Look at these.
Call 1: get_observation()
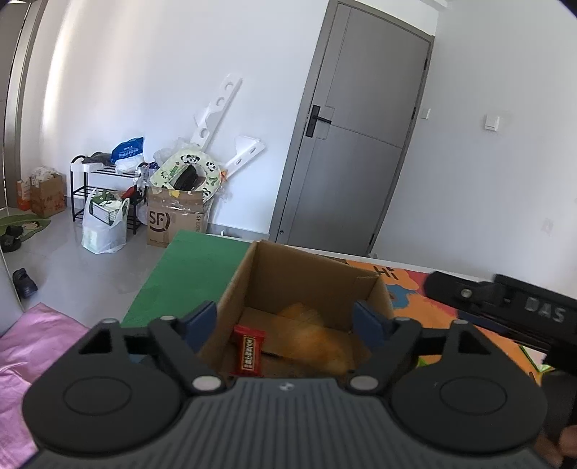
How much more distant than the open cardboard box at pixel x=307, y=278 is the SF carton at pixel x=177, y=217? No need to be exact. 4 ft.
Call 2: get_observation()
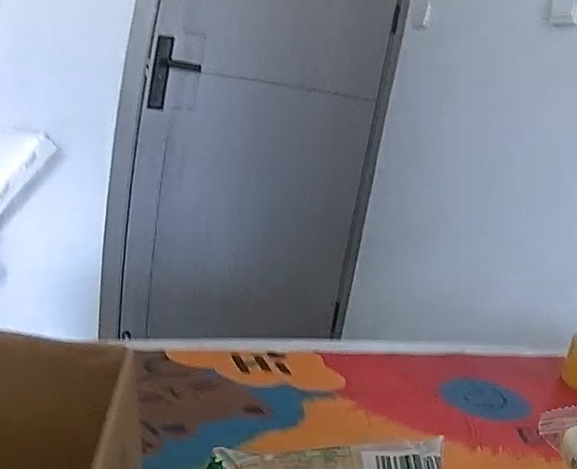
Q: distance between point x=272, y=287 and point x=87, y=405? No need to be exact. 6 ft.
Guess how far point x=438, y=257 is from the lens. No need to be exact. 5 ft.
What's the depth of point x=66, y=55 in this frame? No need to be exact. 6 ft.
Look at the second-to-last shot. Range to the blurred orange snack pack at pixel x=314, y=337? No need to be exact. 1 ft.
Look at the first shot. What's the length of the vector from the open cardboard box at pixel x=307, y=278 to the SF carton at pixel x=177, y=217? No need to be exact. 5 ft.
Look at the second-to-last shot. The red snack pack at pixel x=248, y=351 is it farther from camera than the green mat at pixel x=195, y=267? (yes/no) No.
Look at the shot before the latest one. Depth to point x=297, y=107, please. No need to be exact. 5 ft.
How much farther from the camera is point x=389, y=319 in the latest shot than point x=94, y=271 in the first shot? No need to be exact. 2 ft.
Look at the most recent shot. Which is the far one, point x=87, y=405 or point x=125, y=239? Point x=125, y=239.
